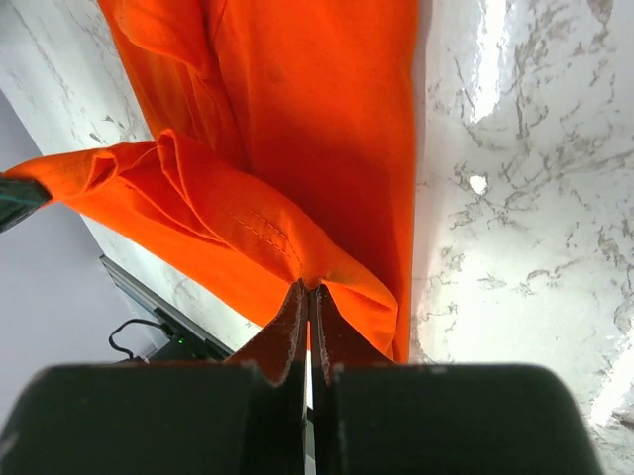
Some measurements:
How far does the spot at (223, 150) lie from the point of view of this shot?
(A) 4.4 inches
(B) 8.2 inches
(B) 8.2 inches
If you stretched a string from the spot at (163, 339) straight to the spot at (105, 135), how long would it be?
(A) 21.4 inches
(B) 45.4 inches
(A) 21.4 inches
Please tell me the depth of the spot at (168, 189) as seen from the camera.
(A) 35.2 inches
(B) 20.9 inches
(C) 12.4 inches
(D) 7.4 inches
(D) 7.4 inches
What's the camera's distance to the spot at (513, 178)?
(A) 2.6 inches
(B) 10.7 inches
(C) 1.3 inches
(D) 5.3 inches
(D) 5.3 inches
